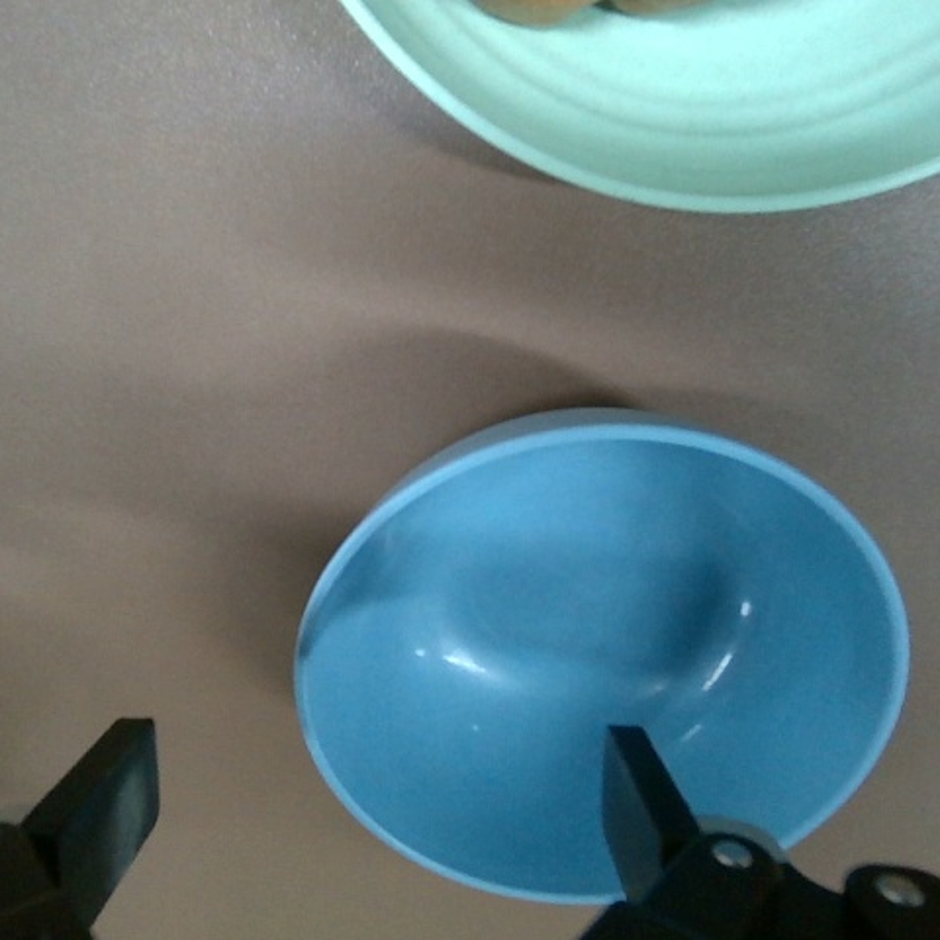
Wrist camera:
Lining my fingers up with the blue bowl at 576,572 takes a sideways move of 0.052m to the right.
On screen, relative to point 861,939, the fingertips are higher.
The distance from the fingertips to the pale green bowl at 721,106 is 0.160m.
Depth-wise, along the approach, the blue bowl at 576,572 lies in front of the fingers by 0.054m.
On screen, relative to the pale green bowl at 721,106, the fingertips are lower.
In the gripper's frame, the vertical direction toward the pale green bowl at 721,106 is up.
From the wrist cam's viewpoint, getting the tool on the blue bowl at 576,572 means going up.
